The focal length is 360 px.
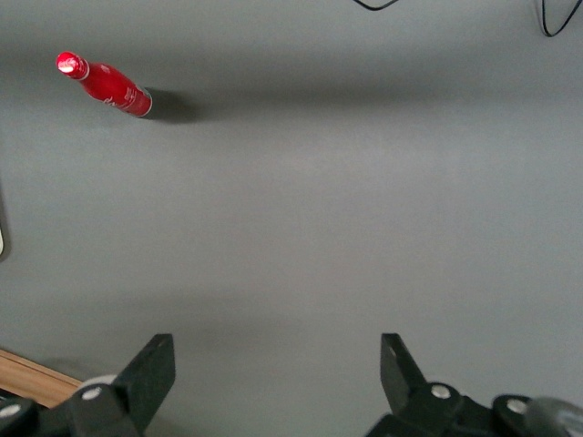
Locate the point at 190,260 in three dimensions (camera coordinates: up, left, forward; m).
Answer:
(-0.076, 0.179, 0.608)

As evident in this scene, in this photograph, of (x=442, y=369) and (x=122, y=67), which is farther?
(x=442, y=369)

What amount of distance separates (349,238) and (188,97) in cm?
34.7

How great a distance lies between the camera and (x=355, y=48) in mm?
572

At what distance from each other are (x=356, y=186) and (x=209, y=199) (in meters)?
0.24

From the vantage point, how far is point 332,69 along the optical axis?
22.69 inches

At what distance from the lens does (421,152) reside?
59.7cm

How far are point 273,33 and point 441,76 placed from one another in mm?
275

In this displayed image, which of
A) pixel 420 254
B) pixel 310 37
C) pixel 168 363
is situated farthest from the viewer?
pixel 420 254

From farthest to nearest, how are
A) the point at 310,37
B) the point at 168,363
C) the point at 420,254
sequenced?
the point at 420,254 → the point at 310,37 → the point at 168,363

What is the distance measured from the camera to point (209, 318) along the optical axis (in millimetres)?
622

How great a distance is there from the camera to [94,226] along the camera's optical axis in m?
0.59

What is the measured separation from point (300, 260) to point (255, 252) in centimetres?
7.7

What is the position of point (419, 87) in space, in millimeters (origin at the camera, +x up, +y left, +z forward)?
(206, -197, 584)

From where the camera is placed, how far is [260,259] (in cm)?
61.2

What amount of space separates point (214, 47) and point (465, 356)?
26.64 inches

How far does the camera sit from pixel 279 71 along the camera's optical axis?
574 millimetres

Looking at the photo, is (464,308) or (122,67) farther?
(464,308)

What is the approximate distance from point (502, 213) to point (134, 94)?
60.2 centimetres

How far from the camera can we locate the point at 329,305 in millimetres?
627

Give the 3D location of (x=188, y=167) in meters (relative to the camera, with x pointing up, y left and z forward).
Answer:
(0.080, 0.177, 0.588)

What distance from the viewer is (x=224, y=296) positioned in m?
0.62

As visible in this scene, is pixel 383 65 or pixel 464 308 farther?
pixel 464 308
